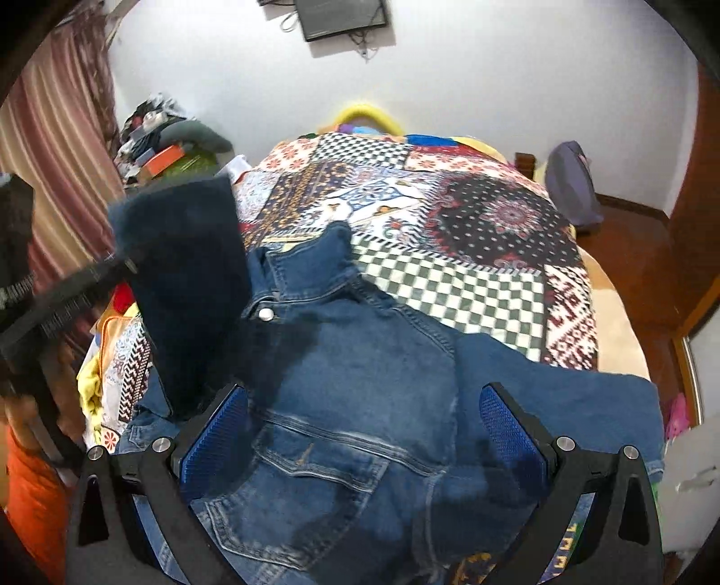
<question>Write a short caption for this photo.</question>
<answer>A gripper reaches over a denim jacket laid out on a bed in a bedroom.</answer>
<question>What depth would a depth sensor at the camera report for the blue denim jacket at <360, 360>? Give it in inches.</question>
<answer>11.1 inches</answer>
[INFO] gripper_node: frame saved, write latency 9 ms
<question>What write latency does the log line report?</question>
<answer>The log line reports a write latency of 9 ms.</answer>
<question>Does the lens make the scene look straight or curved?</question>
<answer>The wide-angle lens makes the scene look curved, with dark rounded corners at the edges.</answer>
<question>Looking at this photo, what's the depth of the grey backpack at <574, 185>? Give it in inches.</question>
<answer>37.5 inches</answer>
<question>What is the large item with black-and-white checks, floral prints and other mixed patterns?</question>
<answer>It is a patchwork-style bed cover spread over a bed.</answer>
